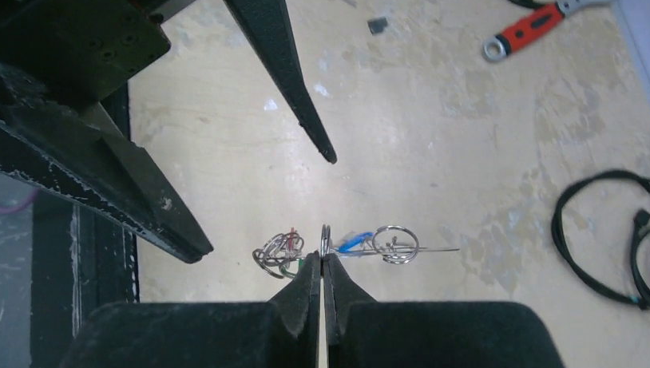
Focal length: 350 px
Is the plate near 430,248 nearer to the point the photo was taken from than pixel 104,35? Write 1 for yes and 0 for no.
0
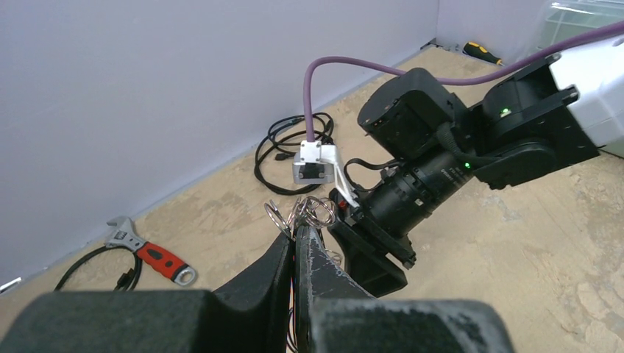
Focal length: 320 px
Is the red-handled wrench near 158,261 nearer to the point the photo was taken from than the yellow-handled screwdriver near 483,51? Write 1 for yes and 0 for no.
1
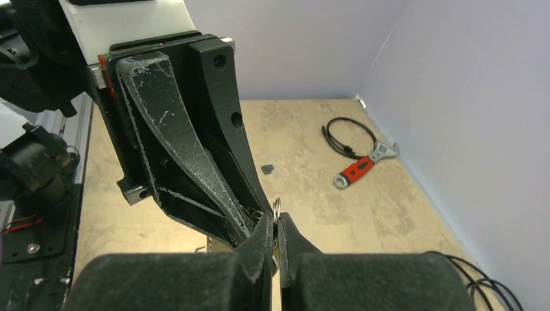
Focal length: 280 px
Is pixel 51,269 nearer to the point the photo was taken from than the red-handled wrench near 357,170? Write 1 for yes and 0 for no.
1
